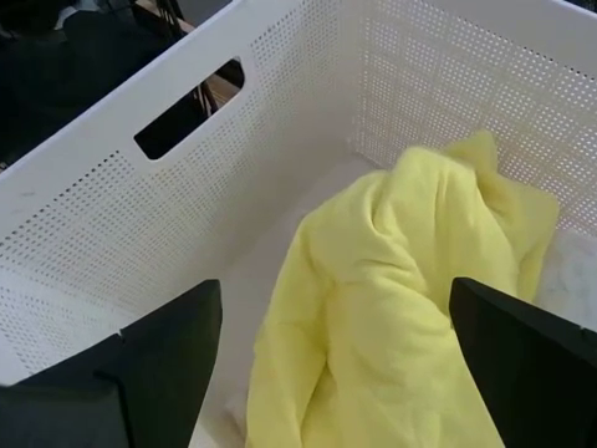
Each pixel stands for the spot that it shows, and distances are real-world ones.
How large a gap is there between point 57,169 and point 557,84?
269 mm

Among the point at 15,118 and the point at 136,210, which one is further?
the point at 15,118

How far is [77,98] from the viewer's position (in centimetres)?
30.3

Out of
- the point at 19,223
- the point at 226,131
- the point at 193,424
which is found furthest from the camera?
the point at 226,131

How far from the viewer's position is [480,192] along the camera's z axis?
221 mm

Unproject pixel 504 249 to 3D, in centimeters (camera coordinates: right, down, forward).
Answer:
(10.9, 1.4, 21.0)

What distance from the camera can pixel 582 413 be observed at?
62 mm

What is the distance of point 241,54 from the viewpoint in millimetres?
244

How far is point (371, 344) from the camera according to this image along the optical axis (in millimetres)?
212

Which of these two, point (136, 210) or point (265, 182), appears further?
point (265, 182)

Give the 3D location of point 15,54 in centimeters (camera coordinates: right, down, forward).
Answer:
(-22.2, -13.3, 31.5)

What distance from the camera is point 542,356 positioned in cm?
7.0

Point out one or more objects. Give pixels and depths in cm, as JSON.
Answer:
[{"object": "white cloth", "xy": [577, 280], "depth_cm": 23.5}, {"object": "neon yellow cloth", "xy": [398, 286], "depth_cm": 20.9}]

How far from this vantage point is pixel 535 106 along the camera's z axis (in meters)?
0.237

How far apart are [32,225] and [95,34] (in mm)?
191

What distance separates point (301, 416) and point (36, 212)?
181 millimetres

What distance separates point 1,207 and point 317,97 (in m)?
0.223

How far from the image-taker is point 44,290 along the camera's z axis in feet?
0.743
